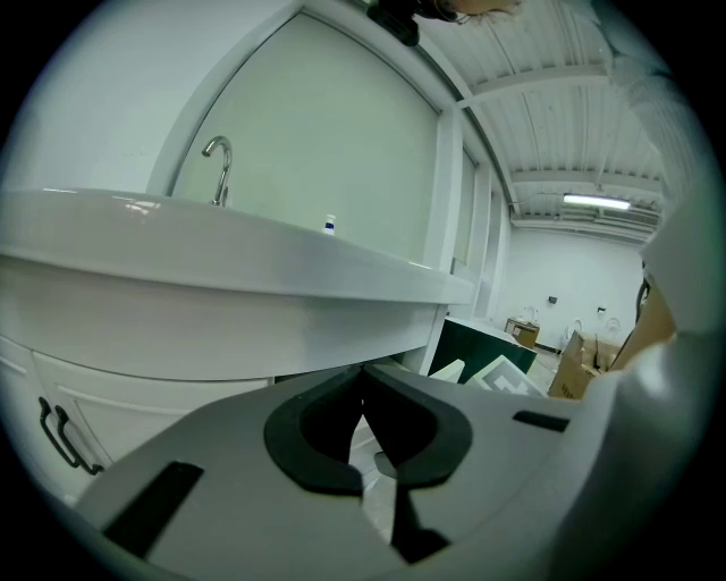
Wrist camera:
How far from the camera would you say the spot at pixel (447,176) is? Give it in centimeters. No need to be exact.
The spot at pixel (447,176) sits about 115 cm away.

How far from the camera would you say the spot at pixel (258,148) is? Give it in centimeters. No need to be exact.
The spot at pixel (258,148) sits about 51 cm away.

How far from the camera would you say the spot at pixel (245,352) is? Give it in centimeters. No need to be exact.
The spot at pixel (245,352) sits about 13 cm away.

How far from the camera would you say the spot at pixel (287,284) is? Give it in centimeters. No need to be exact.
The spot at pixel (287,284) sits about 11 cm away.

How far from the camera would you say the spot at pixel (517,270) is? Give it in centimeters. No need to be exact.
The spot at pixel (517,270) sits about 265 cm away.

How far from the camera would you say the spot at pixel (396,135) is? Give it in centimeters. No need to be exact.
The spot at pixel (396,135) sits about 91 cm away.

